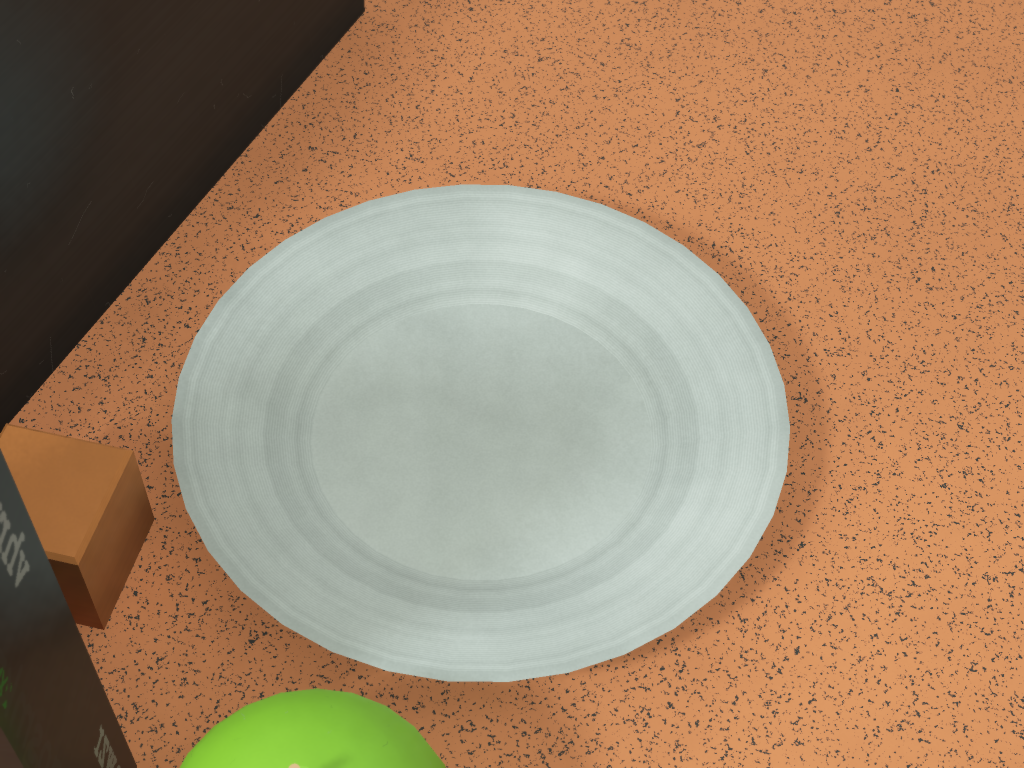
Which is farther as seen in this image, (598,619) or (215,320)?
(215,320)

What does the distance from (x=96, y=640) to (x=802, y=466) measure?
0.706 feet

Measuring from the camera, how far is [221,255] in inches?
20.19

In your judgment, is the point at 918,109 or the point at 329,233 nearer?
the point at 329,233

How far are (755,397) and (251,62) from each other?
21.2 centimetres

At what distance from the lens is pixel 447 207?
0.51 m

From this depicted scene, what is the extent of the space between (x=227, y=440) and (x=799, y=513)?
0.17 metres

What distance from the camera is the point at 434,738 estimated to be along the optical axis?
407 mm

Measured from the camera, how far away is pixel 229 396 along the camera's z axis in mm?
458

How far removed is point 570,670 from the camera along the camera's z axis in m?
0.40

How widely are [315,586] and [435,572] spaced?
36 millimetres

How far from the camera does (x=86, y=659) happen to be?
348 mm

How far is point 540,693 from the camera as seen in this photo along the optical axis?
1.365ft

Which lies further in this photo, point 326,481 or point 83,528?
point 326,481

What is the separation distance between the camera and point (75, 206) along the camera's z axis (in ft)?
1.50

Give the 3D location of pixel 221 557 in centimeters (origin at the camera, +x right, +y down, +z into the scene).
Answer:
(-8.0, 4.8, 41.8)

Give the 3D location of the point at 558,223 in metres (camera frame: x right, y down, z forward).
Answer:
(0.015, -0.053, 0.503)

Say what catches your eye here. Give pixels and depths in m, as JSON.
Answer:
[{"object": "block", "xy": [81, 513], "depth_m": 0.404}]
